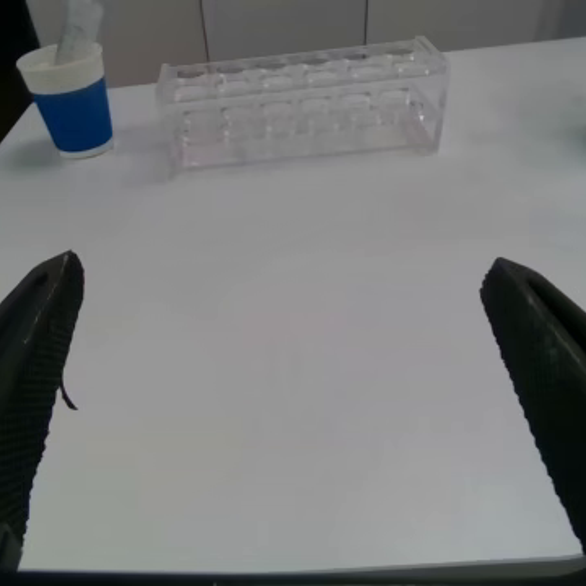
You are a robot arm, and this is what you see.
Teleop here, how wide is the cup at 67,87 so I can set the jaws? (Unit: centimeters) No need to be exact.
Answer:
6 cm.
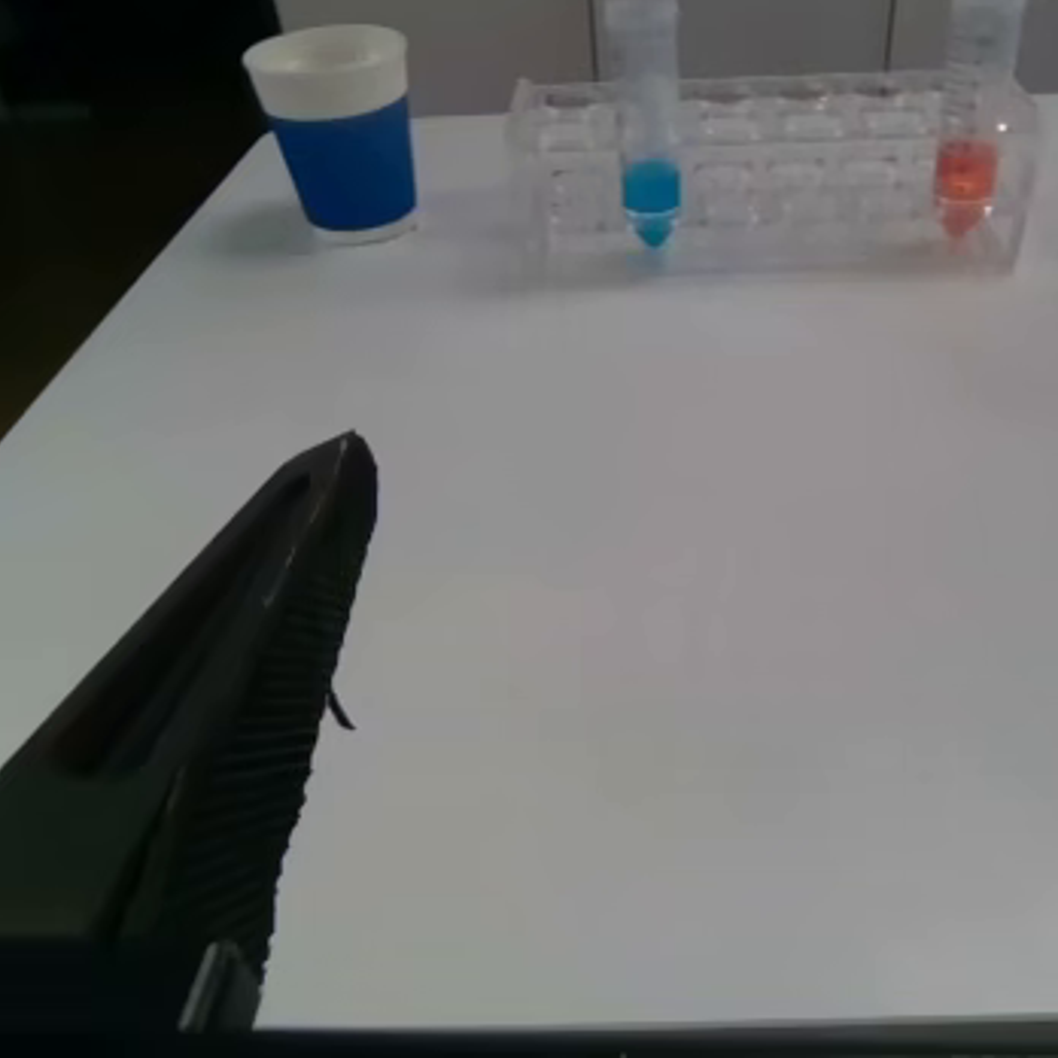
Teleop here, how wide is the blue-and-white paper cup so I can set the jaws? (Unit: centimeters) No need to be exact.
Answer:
6 cm.
